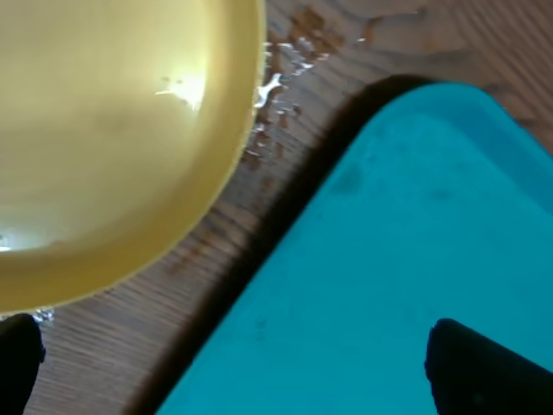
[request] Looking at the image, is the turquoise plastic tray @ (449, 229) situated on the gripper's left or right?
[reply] Right.
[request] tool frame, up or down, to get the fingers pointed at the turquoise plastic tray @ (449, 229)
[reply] Down.
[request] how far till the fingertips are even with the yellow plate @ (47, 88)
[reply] 8.1 cm.
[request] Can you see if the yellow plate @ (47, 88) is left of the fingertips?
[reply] Yes.
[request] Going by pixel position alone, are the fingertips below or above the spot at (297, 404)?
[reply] Above.
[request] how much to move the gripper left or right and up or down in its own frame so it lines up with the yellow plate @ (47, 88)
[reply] Left 6.9 cm, then up 4.2 cm.
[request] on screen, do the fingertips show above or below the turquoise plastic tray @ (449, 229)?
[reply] Below.
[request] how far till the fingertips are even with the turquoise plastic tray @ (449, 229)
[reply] 11.9 cm.
